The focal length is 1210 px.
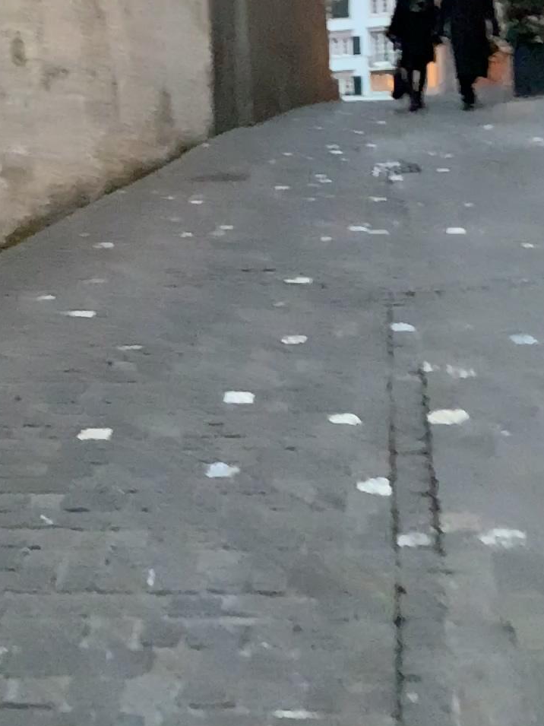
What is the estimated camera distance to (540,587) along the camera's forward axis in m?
2.51

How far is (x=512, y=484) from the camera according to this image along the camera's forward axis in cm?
304

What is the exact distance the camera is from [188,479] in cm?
317

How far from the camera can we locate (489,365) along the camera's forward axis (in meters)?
3.97

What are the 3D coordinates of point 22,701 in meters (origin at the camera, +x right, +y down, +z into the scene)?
(-0.45, 0.61, 2.17)

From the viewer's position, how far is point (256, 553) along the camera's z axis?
275 centimetres

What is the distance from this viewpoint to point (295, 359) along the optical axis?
4.14m

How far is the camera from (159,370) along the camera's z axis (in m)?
4.07

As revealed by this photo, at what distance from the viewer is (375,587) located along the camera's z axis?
257cm

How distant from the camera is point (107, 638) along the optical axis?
2381 millimetres
